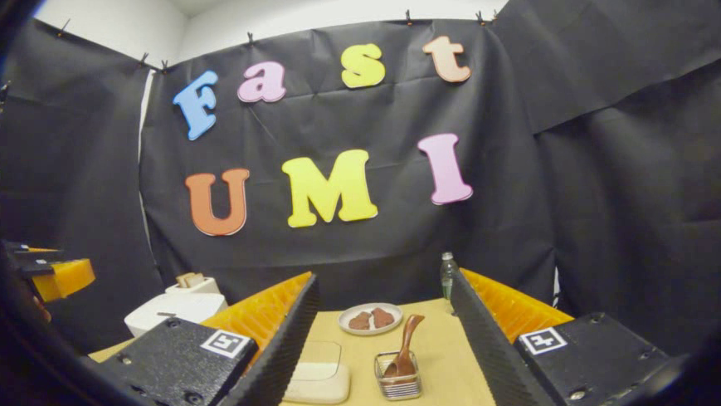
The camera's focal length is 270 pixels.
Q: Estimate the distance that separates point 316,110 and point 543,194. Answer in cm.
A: 110.0cm
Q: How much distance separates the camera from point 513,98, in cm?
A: 100.4cm
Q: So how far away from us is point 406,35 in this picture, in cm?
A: 114.3cm
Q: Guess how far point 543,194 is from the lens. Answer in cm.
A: 96.4cm
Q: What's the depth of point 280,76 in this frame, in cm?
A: 109.7cm
